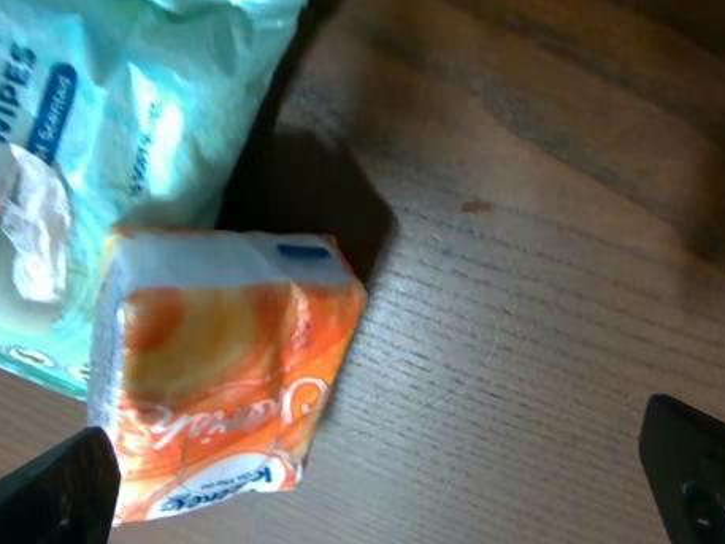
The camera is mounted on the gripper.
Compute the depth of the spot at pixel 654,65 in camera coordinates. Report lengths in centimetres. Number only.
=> 9.7
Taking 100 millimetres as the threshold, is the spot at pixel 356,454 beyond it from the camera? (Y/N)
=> Y.
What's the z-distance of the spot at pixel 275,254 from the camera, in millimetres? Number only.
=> 111
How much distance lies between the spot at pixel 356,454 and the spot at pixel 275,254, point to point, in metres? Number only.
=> 0.080
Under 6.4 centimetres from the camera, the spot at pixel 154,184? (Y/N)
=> N.
